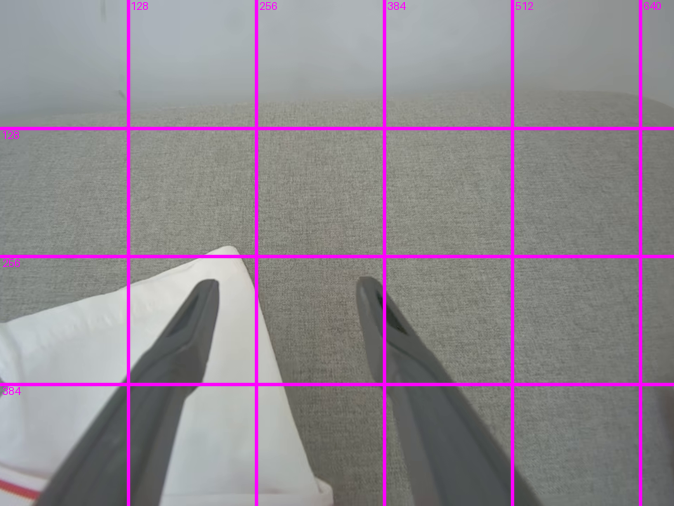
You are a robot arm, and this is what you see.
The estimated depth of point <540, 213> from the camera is 19.5 cm.
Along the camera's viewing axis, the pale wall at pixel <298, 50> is 35.1 cm out.
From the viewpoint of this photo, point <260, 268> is 16.8 cm away.
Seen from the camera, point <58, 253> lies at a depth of 16.8 cm.
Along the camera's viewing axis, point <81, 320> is 14.4 cm out.
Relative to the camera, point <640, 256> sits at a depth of 18.5 cm.
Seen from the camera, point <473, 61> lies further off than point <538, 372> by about 22.6 cm.
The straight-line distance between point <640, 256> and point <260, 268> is 19.1 cm.
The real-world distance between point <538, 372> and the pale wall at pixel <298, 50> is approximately 34.3 cm.
